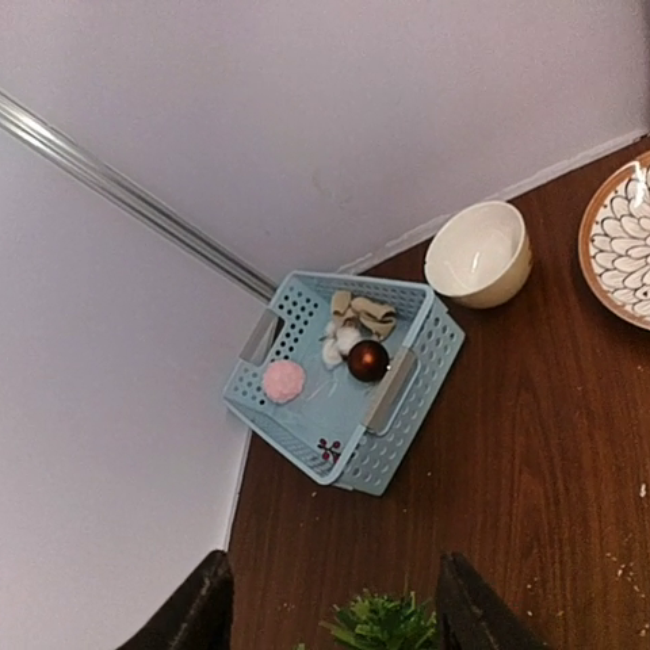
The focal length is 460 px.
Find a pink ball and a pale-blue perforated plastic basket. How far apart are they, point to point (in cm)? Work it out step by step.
Pink ball: at (283, 382), depth: about 61.4 cm
Pale-blue perforated plastic basket: at (374, 420), depth: about 39.5 cm
Offset in the image plane: about 10.3 cm
Depth offset = 61.4 - 39.5 = 21.9 cm
Distance = sqrt(offset in the image plane^2 + depth offset^2) = sqrt(10.3^2 + 21.9^2) = 24.2 cm
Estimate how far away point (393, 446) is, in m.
0.432
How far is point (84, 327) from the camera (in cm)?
57.0
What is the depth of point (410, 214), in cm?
65.5
